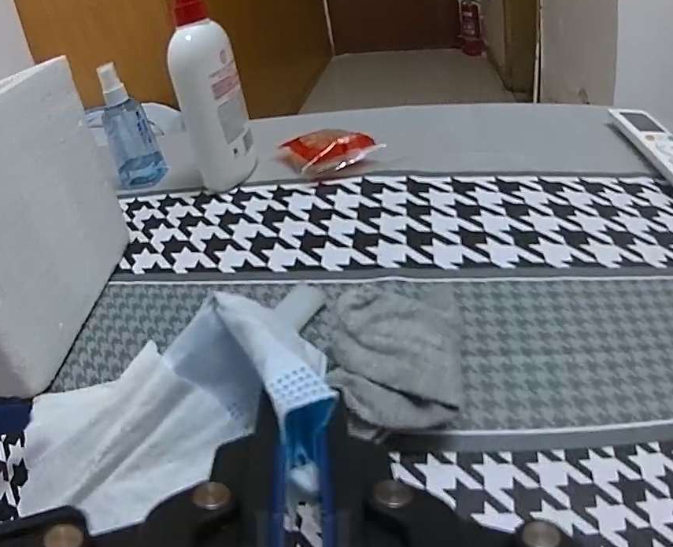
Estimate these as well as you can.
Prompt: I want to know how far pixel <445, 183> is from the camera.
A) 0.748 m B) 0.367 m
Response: B

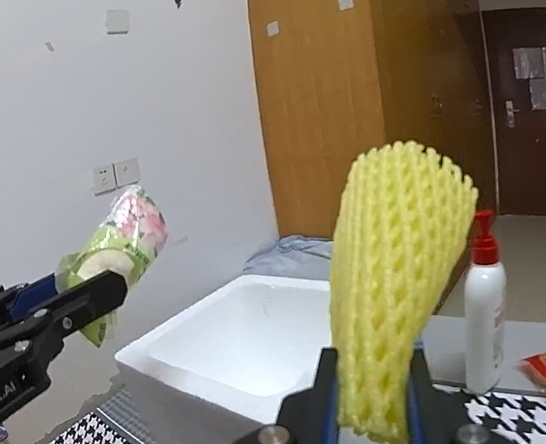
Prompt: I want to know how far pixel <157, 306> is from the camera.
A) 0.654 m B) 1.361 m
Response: B

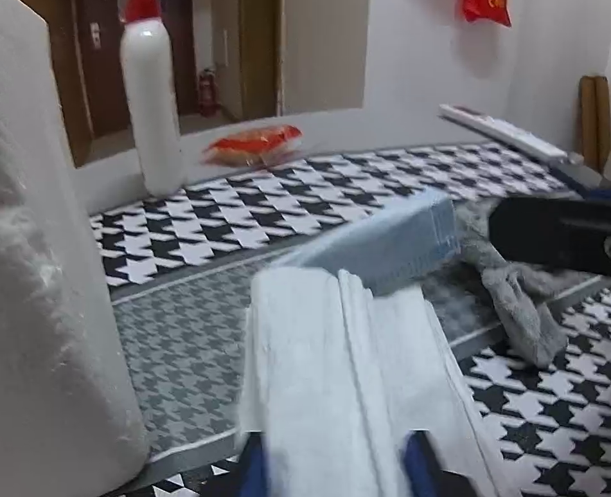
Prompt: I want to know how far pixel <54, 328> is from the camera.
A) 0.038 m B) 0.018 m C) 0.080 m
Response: C

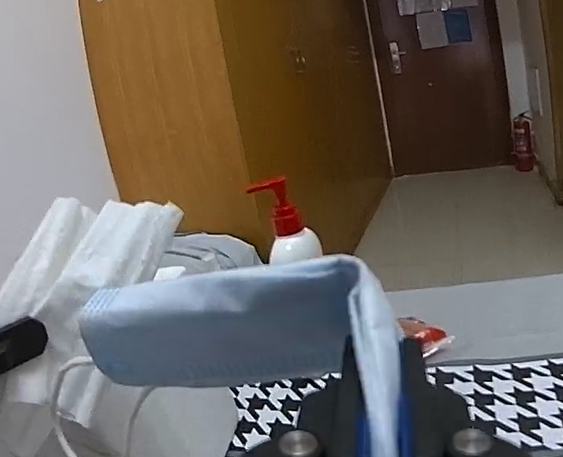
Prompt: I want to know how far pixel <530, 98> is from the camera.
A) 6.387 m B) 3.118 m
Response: B

